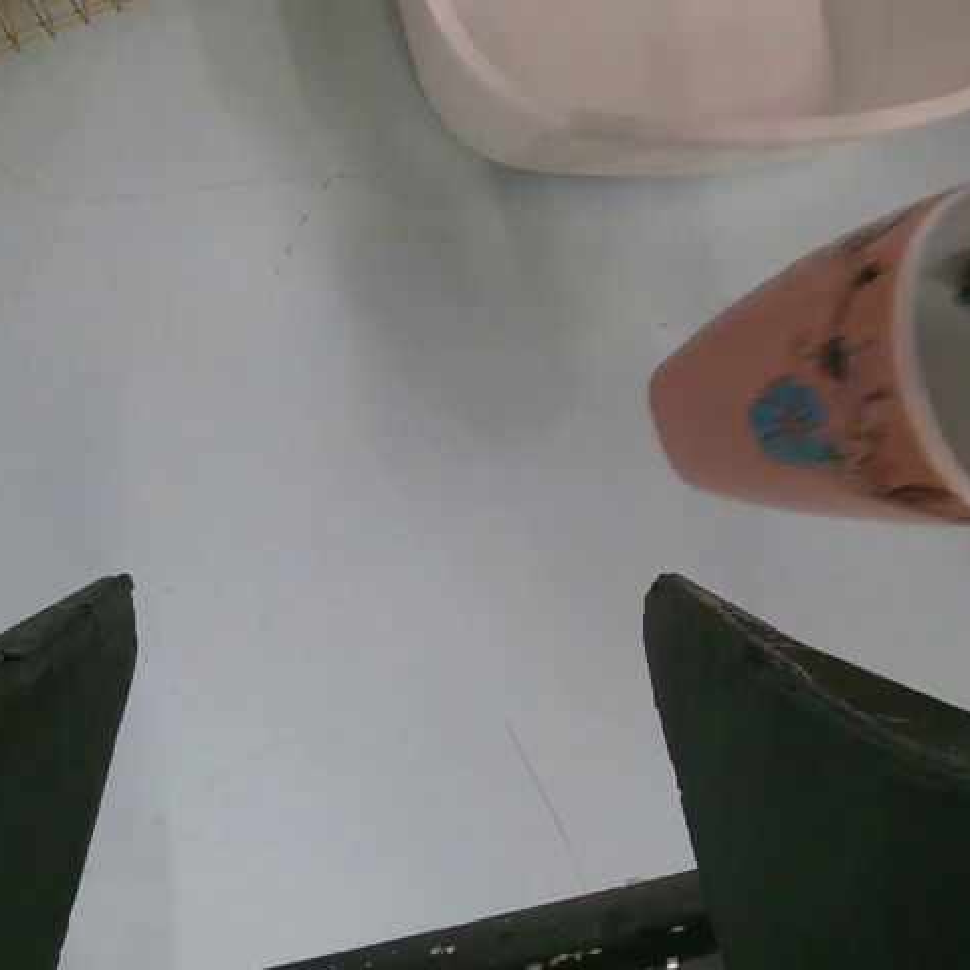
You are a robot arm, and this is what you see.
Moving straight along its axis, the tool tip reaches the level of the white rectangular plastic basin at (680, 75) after 13.2 inches.
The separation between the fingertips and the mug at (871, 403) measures 4.9 inches.
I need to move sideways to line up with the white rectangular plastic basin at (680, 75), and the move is 5.4 inches right.
